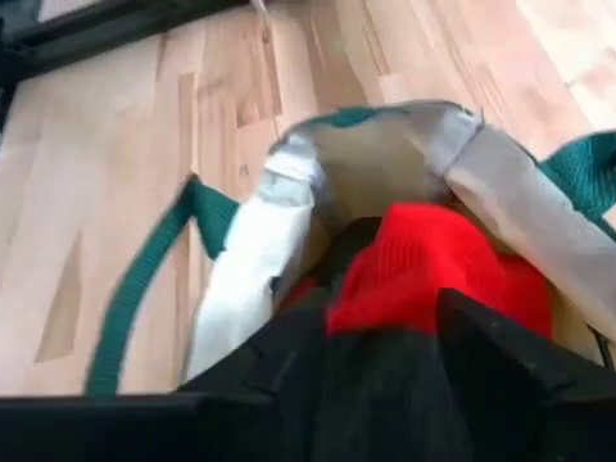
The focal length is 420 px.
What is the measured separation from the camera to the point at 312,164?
0.559 feet

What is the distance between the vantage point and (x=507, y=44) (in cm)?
33.8

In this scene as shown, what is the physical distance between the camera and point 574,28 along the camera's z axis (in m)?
0.32

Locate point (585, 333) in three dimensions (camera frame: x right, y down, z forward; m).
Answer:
(0.082, 0.030, 0.114)

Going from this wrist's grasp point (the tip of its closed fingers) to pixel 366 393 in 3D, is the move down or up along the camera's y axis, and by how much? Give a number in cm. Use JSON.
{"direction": "down", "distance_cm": 2.1}

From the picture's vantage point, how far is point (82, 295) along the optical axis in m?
0.36

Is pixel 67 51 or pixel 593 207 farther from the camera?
pixel 67 51

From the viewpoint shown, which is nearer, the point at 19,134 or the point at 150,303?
the point at 150,303

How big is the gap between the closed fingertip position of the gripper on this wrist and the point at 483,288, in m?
0.03

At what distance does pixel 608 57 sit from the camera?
0.30 m

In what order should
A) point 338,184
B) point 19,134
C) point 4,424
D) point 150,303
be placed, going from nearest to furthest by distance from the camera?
point 4,424
point 338,184
point 150,303
point 19,134

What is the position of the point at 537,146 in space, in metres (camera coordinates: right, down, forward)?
(0.166, -0.061, 0.285)

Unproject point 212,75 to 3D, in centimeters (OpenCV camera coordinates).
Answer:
(-9.7, -16.1, 44.1)

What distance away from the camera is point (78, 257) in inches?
14.98

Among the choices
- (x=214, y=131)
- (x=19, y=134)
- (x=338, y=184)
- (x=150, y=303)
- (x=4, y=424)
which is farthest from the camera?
(x=19, y=134)

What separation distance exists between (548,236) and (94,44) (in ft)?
1.85

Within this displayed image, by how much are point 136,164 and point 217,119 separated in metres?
0.09

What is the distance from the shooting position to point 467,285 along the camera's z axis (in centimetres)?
11.5

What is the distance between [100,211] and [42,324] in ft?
0.35

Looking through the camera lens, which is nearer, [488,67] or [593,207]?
[593,207]

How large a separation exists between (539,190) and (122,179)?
38.2cm

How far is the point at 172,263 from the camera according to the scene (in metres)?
0.34

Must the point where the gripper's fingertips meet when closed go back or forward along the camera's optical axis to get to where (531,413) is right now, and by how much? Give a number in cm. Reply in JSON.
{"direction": "back", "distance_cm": 4.8}

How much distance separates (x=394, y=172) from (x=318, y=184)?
3.3 cm

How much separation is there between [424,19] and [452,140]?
0.31 metres

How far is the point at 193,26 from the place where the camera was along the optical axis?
49.4 cm

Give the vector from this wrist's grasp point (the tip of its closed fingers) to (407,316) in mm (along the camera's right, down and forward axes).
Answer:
(5, 4, 3)
